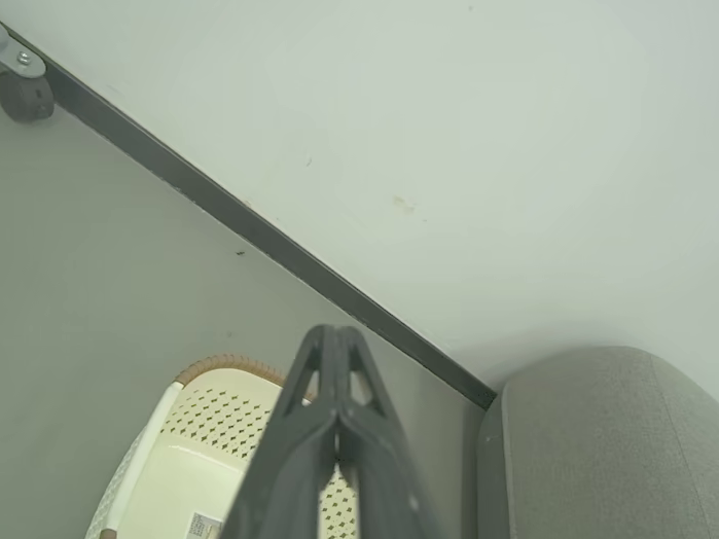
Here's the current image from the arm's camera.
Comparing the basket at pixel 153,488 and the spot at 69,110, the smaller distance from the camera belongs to the basket at pixel 153,488.
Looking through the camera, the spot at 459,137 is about 60.6 cm away.
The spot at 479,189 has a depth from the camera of 64.3 cm.
